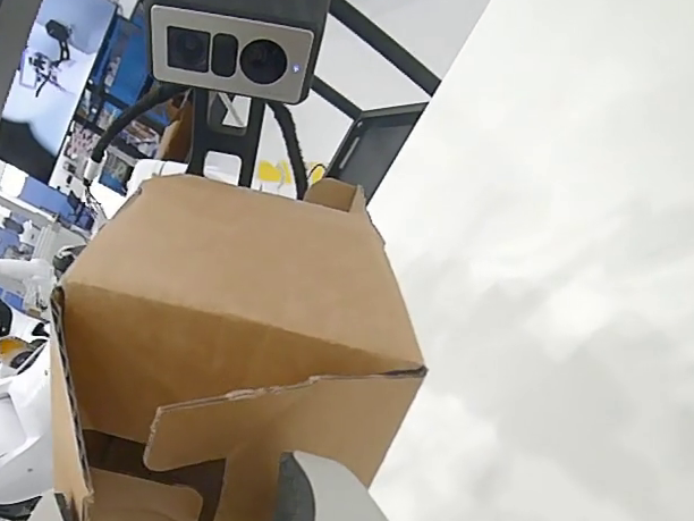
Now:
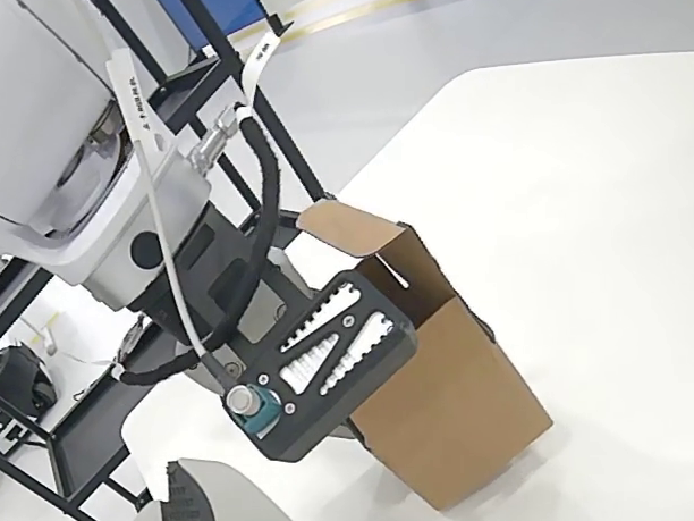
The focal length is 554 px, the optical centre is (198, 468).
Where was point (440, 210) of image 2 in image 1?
[582, 59]
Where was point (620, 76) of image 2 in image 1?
out of view
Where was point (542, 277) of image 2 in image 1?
out of view
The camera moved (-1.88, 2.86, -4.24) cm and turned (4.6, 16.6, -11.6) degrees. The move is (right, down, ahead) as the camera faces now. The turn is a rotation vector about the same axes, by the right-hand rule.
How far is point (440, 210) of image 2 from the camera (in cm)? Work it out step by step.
In image 1: (582, 59)
Lens distortion: too large to triangulate
Depth by eye: about 50.1 cm
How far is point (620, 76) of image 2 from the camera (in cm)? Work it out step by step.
In image 1: out of view, so can't triangulate
Depth by eye: about 42.7 cm
